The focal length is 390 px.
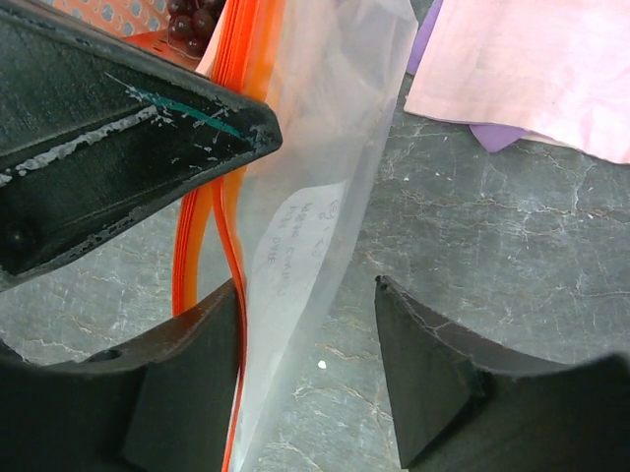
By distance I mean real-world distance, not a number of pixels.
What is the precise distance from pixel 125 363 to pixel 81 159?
0.177 ft

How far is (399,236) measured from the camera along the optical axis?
1.087 ft

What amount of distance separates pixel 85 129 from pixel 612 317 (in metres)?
0.345

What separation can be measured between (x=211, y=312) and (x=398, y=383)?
0.059 m

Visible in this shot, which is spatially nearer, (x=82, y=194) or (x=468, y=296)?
(x=82, y=194)

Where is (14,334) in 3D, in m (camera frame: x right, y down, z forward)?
(-0.344, 0.112, 0.435)

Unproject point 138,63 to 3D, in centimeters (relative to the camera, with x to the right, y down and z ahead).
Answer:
(-4.2, -4.1, 9.0)

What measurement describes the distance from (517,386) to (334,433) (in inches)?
12.35

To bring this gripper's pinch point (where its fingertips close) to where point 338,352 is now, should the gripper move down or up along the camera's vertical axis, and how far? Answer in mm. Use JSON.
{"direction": "down", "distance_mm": 83}

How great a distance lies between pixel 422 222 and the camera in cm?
32.7

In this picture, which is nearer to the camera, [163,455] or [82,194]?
[163,455]

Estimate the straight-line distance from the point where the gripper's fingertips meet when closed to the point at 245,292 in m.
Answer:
0.026

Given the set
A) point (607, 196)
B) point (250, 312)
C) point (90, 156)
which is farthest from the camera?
point (607, 196)

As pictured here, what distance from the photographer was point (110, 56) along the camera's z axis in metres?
0.086

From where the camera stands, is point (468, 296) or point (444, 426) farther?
point (468, 296)

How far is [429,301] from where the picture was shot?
0.317m

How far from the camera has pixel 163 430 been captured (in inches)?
2.74

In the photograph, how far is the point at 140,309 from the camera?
393mm

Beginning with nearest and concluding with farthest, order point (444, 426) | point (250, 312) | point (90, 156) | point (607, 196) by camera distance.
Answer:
point (444, 426), point (90, 156), point (250, 312), point (607, 196)

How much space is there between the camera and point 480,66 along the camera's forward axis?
32.4 centimetres

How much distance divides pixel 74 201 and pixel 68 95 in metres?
0.026

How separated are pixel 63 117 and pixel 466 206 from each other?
29.6cm

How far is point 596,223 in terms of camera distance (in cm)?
29.2

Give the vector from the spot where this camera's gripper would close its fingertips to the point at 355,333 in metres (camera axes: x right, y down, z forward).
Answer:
(0.037, 0.066, 0.181)

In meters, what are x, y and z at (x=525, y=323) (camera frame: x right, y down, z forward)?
(0.163, 0.066, 0.296)

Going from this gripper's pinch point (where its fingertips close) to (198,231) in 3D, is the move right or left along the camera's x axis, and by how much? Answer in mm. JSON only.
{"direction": "left", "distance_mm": 35}

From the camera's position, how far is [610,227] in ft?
0.947
